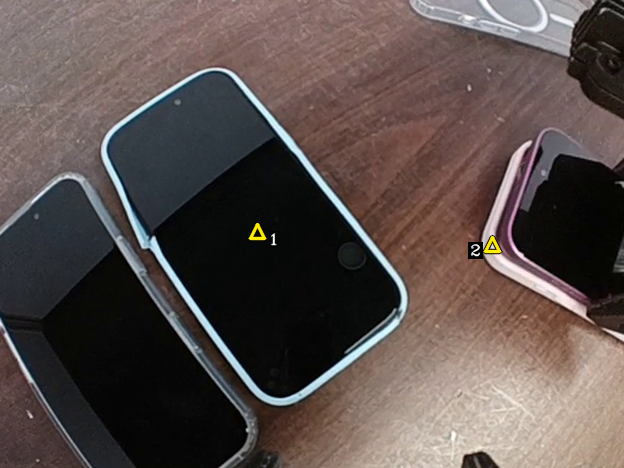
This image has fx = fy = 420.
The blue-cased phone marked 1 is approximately 3.0 in in width.
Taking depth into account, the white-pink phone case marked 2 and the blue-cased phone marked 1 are 4.1 in apart.
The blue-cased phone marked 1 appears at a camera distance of 6.7 in.
